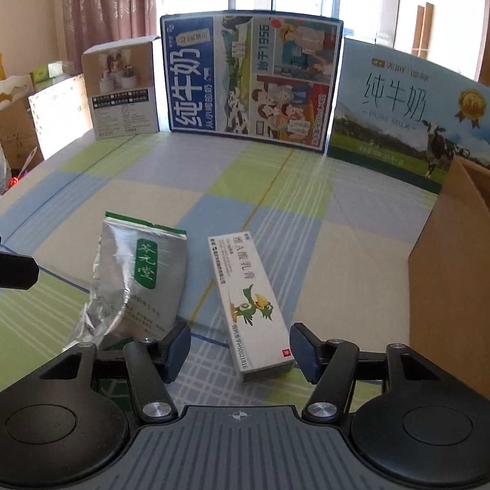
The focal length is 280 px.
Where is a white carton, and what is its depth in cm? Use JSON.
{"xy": [259, 349], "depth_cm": 17.6}
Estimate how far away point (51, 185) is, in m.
0.36
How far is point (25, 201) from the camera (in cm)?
33.7
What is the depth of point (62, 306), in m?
0.22
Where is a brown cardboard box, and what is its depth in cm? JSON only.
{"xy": [475, 257], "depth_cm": 12.5}
